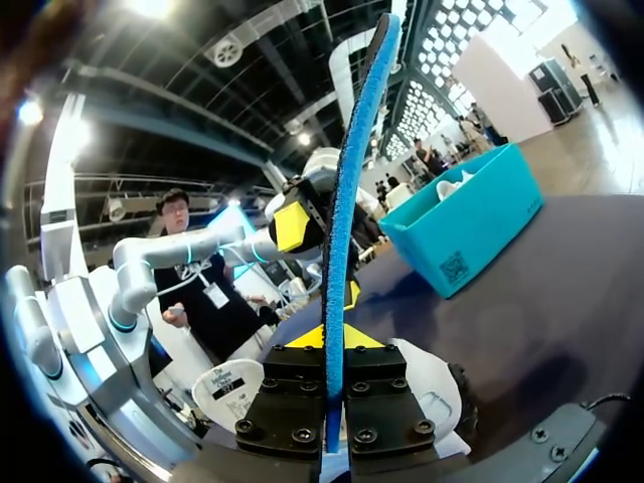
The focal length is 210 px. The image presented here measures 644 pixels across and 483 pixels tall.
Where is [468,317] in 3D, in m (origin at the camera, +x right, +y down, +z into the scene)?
(0.181, 0.096, 0.239)

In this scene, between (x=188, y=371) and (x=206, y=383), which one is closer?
(x=206, y=383)

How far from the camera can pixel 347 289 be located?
0.222 metres

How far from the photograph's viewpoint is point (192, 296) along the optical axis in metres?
0.875

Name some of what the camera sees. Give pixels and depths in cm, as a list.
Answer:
- shoe (434, 379): 10.7 cm
- insole (351, 181): 6.4 cm

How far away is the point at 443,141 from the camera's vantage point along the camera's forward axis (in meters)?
5.763

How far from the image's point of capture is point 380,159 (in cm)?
703.8

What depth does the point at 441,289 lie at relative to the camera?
313 mm

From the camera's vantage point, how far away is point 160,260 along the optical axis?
1.626 feet

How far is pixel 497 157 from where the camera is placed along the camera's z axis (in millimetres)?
264

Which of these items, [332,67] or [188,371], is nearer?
[188,371]

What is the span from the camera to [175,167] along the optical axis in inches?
161.70

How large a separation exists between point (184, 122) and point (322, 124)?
442.1 centimetres

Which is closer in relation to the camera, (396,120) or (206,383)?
(206,383)

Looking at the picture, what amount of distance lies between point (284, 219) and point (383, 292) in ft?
1.368

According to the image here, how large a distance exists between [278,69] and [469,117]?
5.500 metres

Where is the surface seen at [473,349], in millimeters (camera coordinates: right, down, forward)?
(158, 118, 185)

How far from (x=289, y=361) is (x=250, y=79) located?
217.95 inches
